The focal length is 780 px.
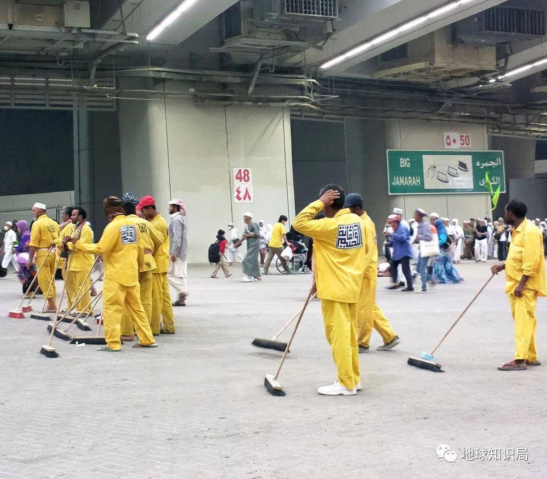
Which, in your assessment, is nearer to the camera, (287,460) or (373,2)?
(287,460)

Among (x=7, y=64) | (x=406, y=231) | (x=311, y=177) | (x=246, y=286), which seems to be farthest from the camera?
(x=311, y=177)

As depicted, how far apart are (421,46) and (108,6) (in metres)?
11.1

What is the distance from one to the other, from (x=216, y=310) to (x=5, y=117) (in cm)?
2735

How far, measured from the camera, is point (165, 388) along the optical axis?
719 cm

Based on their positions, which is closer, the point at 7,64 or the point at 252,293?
the point at 252,293

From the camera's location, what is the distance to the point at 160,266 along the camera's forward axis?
10.6 metres

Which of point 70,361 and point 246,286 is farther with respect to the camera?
point 246,286

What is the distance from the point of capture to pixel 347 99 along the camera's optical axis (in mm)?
30016

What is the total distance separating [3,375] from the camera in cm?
782

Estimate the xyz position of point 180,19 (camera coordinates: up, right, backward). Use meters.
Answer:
(6.12, -2.59, -21.66)

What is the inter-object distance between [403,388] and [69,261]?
536 centimetres

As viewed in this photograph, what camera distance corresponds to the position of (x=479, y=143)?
34.4m

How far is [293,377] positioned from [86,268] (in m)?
5.67

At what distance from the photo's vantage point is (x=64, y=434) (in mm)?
5629

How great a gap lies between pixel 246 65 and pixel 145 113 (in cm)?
387

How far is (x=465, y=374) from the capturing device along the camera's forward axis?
7.80 metres

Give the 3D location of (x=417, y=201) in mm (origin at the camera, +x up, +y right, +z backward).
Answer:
(1583, 5982, -32500)

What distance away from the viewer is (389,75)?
28.6 metres

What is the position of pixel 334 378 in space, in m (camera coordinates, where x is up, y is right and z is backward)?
(-1.35, 0.59, -7.59)

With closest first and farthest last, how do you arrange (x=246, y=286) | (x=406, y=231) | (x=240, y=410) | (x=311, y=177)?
(x=240, y=410) → (x=406, y=231) → (x=246, y=286) → (x=311, y=177)

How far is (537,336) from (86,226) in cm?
690

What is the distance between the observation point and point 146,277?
1005 cm
